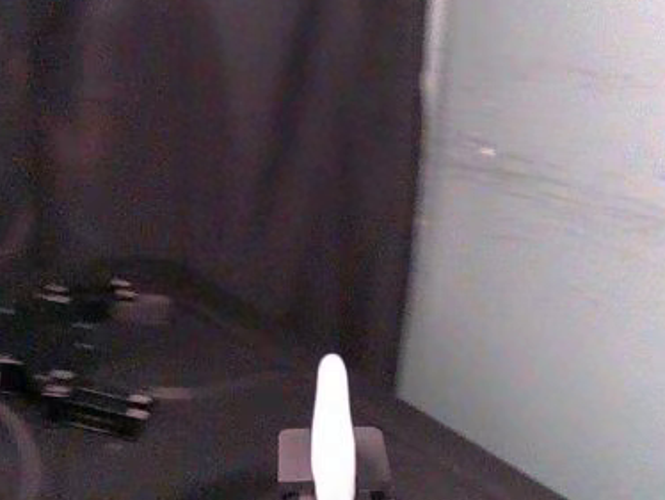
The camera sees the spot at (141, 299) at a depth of 44.4 centimeters.
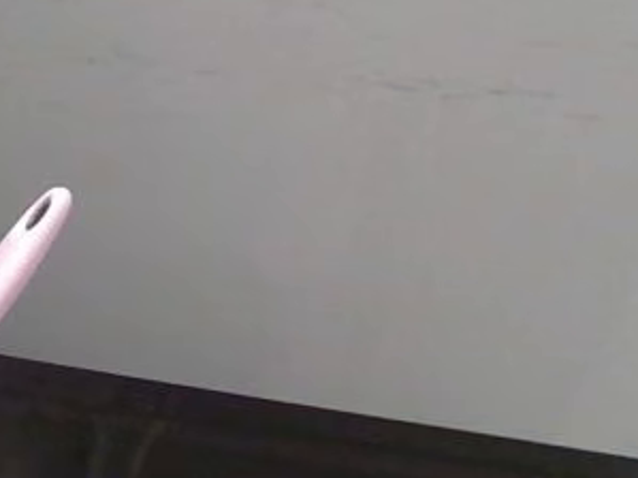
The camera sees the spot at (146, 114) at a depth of 72.7 centimeters.
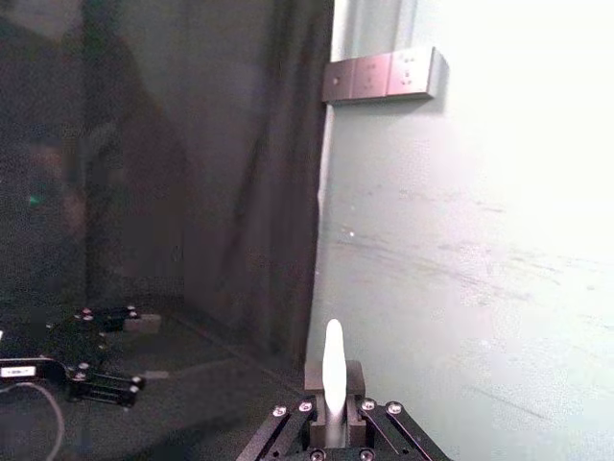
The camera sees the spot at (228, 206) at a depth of 86.7 centimeters.
